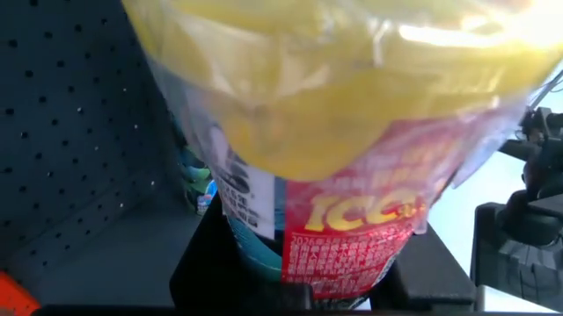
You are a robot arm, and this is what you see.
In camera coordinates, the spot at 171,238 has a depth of 37.6 cm.
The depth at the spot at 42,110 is 25.4 cm.
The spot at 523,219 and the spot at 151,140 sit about 61.1 cm from each other.
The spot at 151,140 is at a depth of 37.5 cm.
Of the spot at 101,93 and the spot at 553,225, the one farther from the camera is the spot at 553,225.
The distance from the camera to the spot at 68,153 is 28.9 cm.
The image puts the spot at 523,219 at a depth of 48.8 cm.
